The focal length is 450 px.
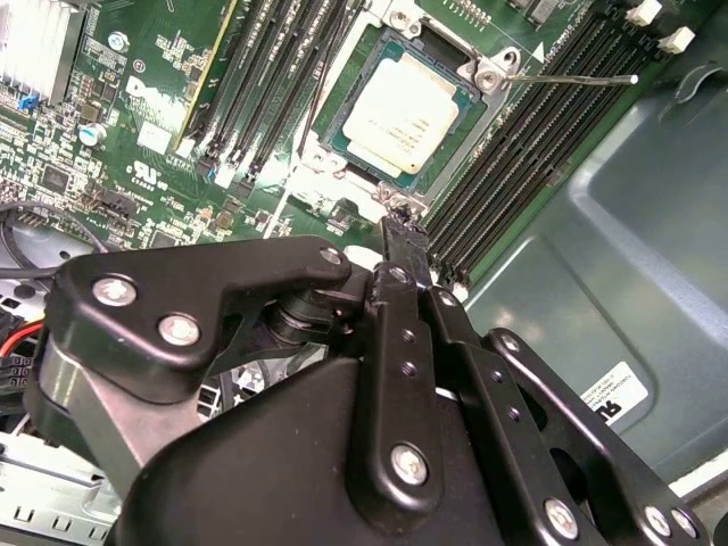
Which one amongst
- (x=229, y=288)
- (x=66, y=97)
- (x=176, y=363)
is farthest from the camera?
(x=66, y=97)

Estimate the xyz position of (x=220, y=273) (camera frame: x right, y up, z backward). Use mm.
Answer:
(-28, -1, -87)

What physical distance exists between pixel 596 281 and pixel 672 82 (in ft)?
0.322

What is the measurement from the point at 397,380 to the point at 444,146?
6.37 inches

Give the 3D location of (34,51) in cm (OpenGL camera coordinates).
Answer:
(-13.5, 9.0, -18.4)

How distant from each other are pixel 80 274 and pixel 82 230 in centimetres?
20.0

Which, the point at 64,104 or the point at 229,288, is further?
the point at 64,104

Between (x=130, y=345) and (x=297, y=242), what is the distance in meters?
0.055

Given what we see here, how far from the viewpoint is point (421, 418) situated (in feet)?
0.241

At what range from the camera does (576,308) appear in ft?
0.617

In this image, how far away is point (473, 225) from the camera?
9.38 inches

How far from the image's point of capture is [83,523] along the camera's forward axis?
23.8 cm

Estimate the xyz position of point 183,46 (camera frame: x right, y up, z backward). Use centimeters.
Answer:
(-7.7, 9.7, -19.3)

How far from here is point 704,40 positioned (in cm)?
19.1

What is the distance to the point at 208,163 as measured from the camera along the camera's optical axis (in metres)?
0.202

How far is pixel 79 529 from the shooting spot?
0.789ft

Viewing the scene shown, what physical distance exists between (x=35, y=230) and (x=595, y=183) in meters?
0.301

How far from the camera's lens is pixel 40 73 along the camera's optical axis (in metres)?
0.189

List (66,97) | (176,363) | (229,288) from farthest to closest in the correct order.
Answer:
(66,97)
(229,288)
(176,363)

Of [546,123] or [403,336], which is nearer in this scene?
[403,336]

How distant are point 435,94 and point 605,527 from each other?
6.75 inches

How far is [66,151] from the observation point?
21.5cm
